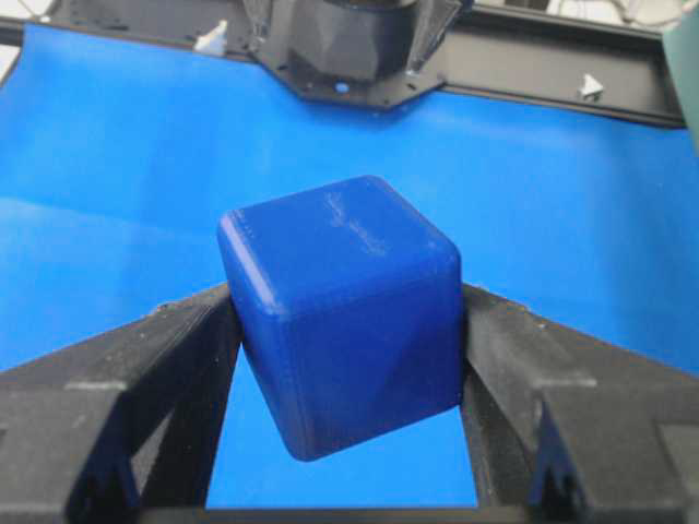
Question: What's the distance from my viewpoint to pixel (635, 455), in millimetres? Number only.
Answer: 78

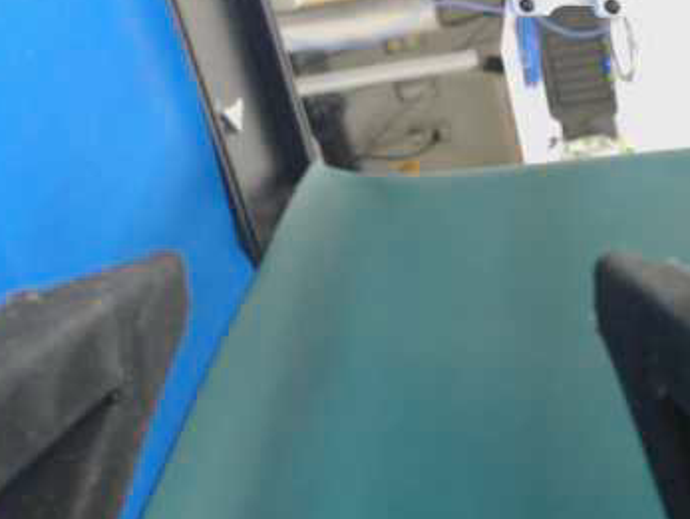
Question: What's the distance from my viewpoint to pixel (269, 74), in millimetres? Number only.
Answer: 970

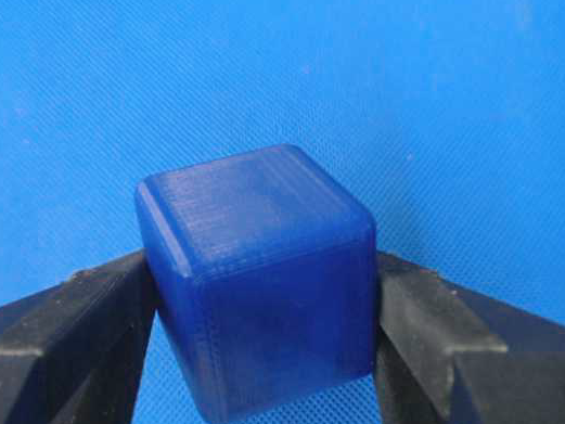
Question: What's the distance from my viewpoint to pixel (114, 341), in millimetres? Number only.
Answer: 123

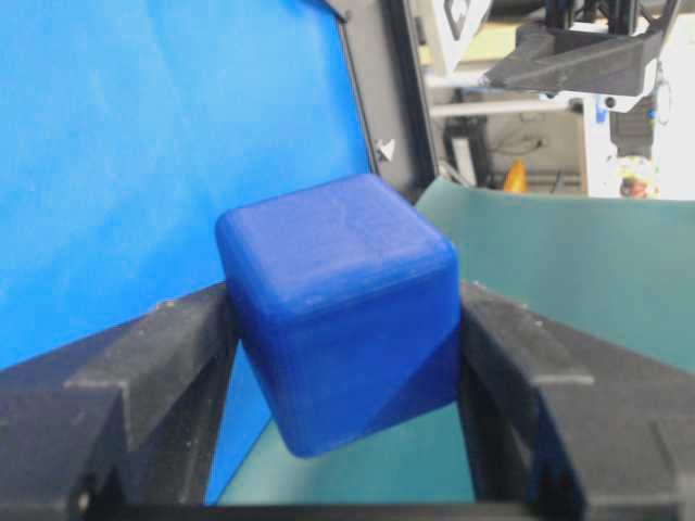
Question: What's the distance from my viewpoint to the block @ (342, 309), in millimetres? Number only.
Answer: 119

